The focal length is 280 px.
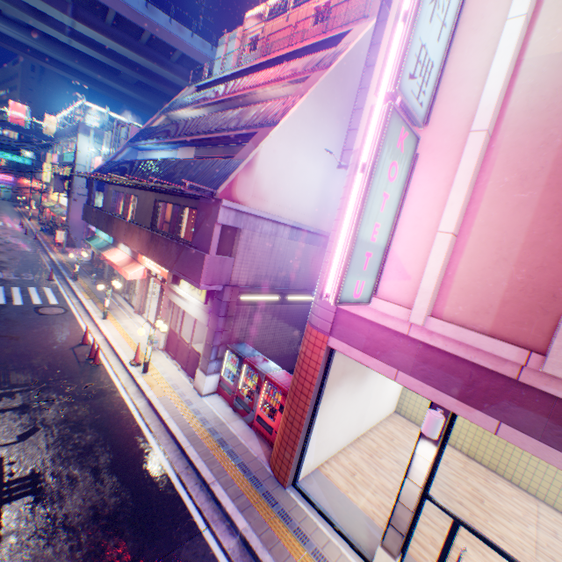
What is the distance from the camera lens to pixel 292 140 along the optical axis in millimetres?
10508

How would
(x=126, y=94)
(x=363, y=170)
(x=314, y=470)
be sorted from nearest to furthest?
(x=363, y=170)
(x=314, y=470)
(x=126, y=94)

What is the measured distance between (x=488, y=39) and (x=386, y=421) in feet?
41.4

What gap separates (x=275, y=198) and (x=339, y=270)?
6582 mm

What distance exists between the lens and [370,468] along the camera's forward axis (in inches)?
361

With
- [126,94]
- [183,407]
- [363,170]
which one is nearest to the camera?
[363,170]

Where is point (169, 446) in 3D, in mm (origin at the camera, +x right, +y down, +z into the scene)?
(-3328, 4920, 8352)

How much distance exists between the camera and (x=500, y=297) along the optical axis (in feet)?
15.5

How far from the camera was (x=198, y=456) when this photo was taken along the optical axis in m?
8.02

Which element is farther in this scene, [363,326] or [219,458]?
[219,458]

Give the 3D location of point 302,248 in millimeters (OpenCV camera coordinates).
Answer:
(969, -1444, 12656)

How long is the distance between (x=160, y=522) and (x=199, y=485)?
4.04 feet

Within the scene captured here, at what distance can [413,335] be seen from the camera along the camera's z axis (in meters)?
5.56

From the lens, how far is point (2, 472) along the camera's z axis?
653 centimetres

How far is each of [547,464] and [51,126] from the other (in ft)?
299

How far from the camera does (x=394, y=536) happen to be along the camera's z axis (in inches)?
226

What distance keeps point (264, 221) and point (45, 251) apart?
27.3 meters

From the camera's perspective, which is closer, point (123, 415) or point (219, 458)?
point (219, 458)

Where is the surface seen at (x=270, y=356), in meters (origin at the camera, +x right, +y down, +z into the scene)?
(-0.51, 3.52, 13.18)

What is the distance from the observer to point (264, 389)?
30.9 feet

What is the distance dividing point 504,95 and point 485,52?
0.96 metres

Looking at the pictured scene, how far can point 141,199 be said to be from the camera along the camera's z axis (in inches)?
667

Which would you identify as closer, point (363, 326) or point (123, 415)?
point (363, 326)
